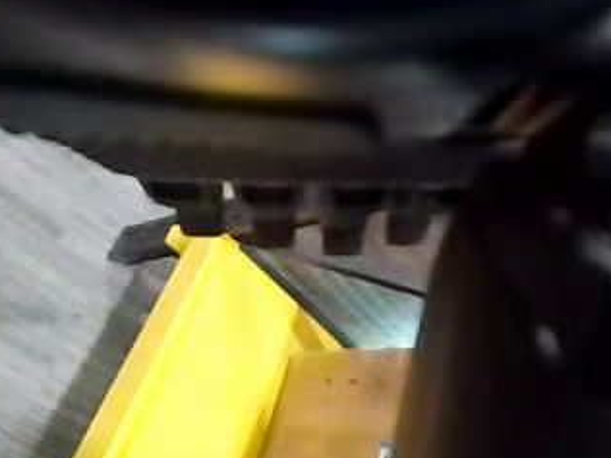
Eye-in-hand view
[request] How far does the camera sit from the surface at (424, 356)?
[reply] 6.0 cm.
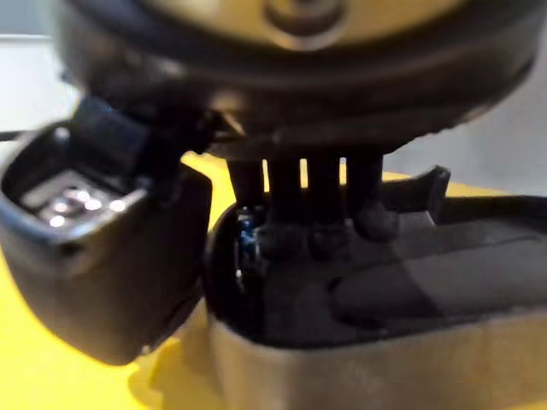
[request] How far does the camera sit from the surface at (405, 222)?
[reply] 13.6 cm.
